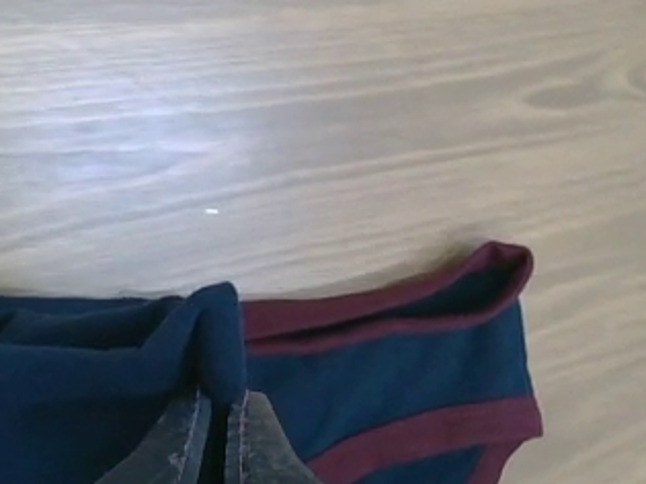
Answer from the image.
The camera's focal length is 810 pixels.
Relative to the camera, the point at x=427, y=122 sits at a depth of 31.0 cm.
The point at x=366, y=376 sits 29.8 cm from the camera.
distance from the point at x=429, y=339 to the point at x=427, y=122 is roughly 8.2 cm
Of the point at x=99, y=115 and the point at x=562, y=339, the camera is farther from the point at x=562, y=339.
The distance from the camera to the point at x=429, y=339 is 31.0 cm.
